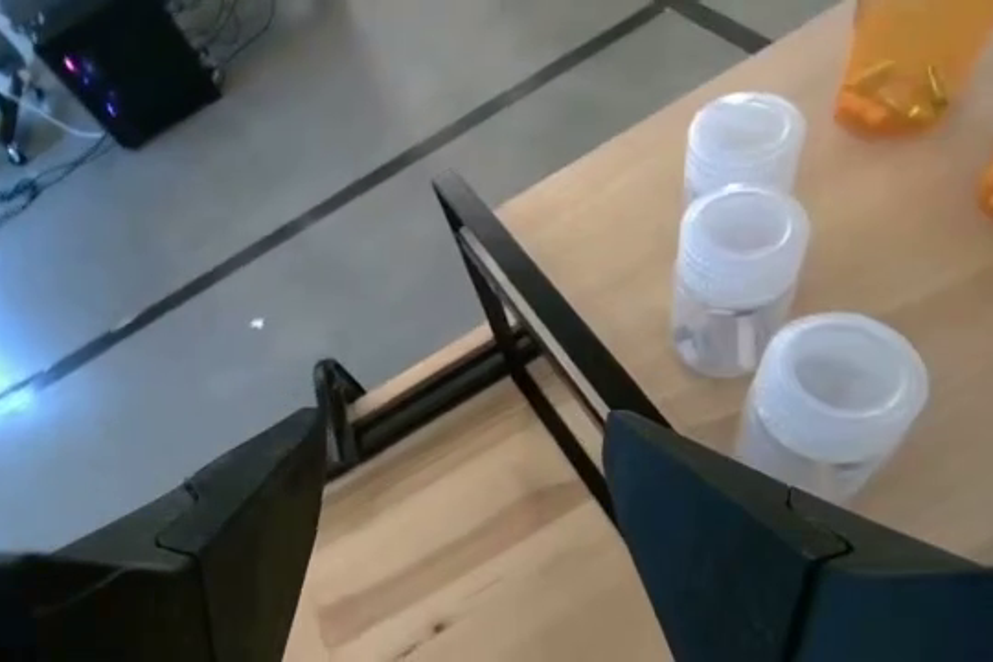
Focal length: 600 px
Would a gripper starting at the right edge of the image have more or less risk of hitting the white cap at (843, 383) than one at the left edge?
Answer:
more
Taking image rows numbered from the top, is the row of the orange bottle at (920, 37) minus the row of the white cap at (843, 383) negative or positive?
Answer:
negative
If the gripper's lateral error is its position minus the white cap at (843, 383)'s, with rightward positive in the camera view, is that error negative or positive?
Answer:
negative
